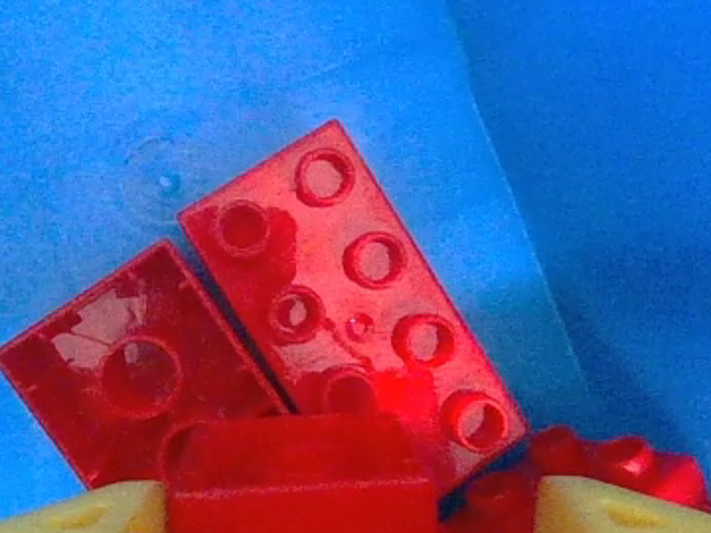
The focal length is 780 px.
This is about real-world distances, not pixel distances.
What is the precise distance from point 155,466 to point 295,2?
0.287 ft

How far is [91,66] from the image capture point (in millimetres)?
139

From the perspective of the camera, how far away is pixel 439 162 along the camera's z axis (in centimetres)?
15.1

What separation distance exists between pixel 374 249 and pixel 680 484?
0.062m

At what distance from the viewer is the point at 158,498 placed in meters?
0.090

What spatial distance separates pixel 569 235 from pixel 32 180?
0.326ft

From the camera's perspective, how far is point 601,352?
15.3 centimetres

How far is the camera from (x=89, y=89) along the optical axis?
13.9 cm

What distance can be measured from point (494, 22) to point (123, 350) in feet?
0.290

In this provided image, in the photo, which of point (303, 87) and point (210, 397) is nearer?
point (210, 397)

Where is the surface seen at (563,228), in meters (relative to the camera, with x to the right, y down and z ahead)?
(0.039, -0.007, 0.148)

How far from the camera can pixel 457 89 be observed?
0.498ft

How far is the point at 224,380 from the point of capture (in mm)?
125

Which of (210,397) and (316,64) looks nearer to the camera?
(210,397)

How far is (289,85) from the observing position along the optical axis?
0.478 feet

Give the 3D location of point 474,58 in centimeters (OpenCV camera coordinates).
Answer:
(2.3, -4.1, 15.0)

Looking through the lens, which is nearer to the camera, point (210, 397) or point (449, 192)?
point (210, 397)

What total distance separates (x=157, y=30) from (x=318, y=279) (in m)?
0.057

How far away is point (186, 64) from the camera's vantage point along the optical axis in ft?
0.466

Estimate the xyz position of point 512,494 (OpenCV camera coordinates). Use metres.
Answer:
(0.026, 0.037, 0.129)
